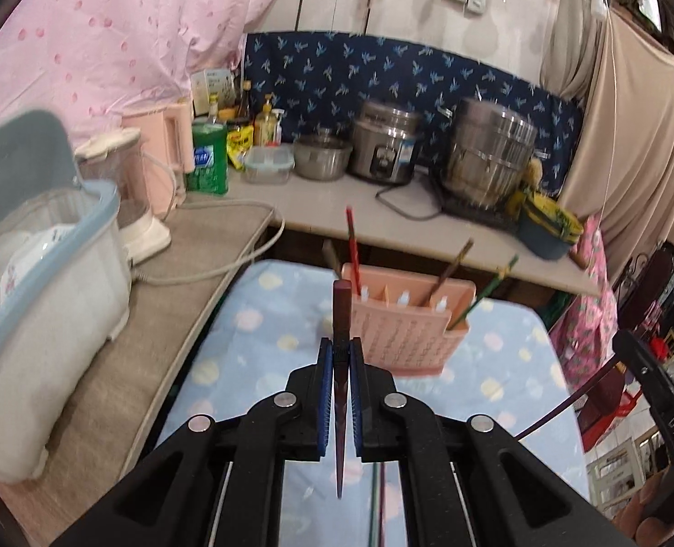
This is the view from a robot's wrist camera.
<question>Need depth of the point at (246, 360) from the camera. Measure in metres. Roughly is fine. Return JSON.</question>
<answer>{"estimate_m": 0.40}</answer>
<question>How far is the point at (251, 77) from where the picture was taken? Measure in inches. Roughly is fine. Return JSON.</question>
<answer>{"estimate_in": 37}</answer>
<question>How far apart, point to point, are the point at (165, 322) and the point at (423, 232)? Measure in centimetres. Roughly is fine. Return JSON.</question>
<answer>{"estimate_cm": 62}</answer>
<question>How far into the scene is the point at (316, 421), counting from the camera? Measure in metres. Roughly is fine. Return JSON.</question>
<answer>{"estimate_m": 0.07}</answer>
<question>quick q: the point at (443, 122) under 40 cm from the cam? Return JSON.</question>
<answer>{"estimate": false}</answer>
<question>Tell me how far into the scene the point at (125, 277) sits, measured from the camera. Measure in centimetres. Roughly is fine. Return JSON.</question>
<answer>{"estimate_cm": 29}</answer>
